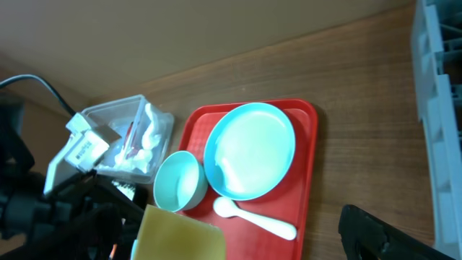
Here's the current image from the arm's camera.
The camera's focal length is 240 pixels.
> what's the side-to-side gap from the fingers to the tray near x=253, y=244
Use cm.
It's 3.7 centimeters right.
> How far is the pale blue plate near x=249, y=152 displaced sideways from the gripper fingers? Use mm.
For the pale blue plate near x=249, y=152: 37 millimeters right.
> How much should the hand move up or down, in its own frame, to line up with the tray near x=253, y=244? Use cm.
In the end effector's frame, the vertical correction needed to align with the tray near x=253, y=244 is 24.4 centimeters down.
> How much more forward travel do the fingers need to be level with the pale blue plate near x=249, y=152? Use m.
Roughly 0.309 meters.
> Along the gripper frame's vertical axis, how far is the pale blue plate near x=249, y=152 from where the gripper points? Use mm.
The up/down offset of the pale blue plate near x=249, y=152 from the tool axis, in gripper coordinates, is 148 millimeters down.
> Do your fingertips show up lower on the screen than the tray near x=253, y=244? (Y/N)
N.
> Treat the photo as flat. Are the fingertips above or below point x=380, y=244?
The fingertips appear above point x=380, y=244 in the photo.
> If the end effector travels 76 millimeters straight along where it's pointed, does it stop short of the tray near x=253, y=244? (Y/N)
Y
